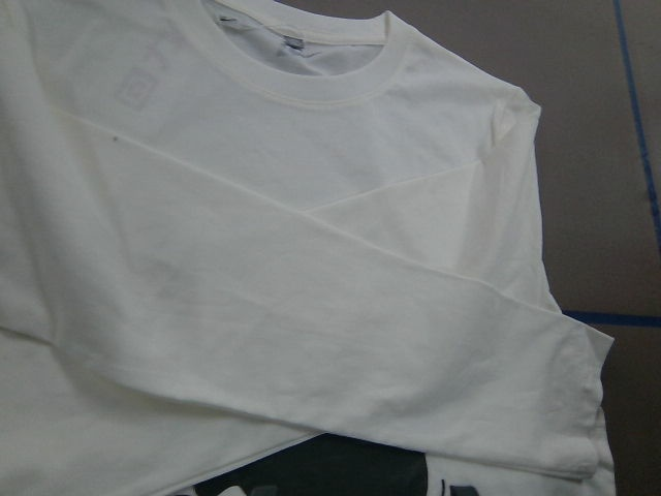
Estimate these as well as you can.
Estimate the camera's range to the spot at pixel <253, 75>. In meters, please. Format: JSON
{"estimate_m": 0.350}
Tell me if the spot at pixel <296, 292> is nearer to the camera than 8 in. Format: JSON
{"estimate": false}
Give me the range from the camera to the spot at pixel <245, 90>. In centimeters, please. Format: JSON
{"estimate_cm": 34.4}
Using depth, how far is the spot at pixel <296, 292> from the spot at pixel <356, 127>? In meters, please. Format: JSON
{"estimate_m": 0.140}
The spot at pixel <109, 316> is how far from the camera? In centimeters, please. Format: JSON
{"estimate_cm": 27.6}
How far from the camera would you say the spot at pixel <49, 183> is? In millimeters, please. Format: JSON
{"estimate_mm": 283}
